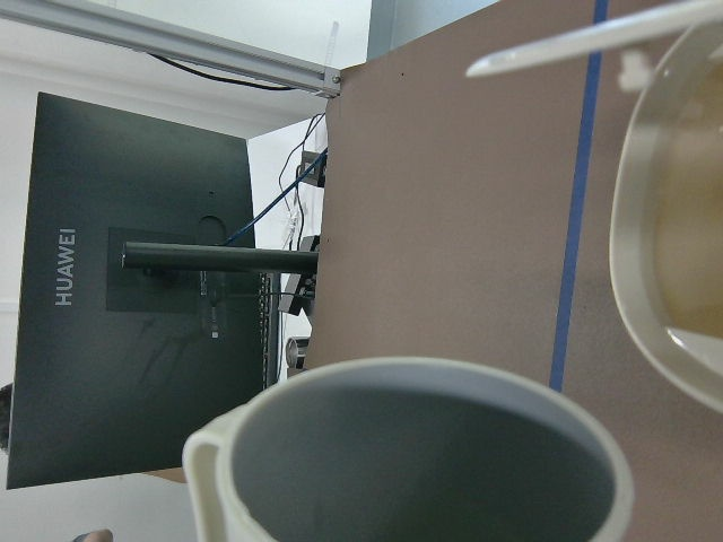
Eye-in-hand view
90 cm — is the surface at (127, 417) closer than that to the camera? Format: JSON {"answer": true}
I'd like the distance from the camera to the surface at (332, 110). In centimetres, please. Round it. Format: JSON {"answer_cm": 68}
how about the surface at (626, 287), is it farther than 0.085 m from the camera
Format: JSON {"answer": true}
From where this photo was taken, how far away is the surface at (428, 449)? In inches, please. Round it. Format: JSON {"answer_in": 6}
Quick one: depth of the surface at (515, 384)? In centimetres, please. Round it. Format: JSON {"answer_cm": 16}
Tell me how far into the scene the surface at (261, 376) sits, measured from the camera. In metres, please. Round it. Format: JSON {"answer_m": 0.79}
